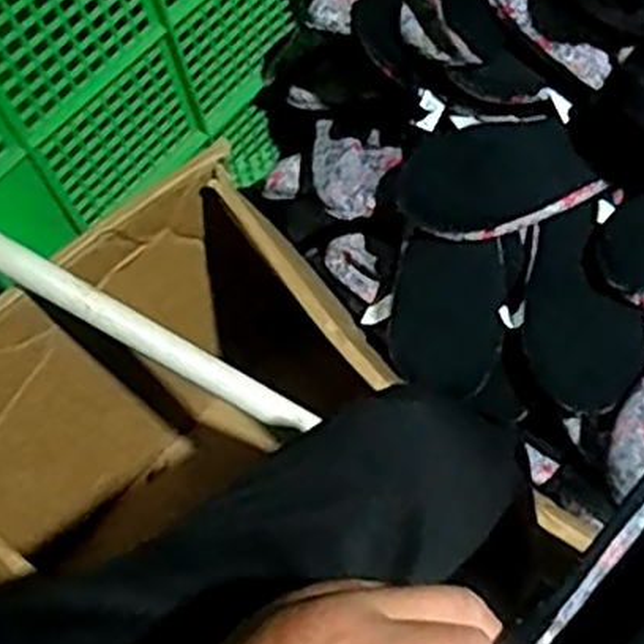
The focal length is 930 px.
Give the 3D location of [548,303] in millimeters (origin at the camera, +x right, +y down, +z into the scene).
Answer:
(183, -16, 737)

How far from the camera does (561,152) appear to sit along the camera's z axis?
75.9 centimetres

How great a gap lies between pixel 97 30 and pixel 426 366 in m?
0.371

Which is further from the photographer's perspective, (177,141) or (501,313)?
(177,141)

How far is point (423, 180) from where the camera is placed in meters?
0.764

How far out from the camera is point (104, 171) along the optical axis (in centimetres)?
84.0

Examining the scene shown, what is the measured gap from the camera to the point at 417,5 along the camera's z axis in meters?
0.735

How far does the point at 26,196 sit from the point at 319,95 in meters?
0.300

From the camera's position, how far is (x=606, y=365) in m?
0.731

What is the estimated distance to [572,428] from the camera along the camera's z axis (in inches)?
27.56

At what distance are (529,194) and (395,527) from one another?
1.366 feet

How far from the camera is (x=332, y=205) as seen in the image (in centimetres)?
82.6

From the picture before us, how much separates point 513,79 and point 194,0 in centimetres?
28.6

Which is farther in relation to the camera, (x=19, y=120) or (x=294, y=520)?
(x=19, y=120)

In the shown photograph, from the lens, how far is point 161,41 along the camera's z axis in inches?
31.37

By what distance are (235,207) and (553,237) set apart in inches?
10.37

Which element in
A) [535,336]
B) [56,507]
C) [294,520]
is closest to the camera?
[294,520]

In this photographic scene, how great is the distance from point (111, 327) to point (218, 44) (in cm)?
32.3

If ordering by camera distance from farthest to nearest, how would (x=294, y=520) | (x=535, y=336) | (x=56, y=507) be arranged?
1. (x=56, y=507)
2. (x=535, y=336)
3. (x=294, y=520)

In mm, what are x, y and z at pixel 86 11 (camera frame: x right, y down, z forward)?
(-180, -240, 720)

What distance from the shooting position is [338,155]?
84.2 cm

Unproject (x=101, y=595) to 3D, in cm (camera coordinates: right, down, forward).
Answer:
(-10.0, 12.5, 44.3)

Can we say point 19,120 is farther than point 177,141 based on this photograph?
No
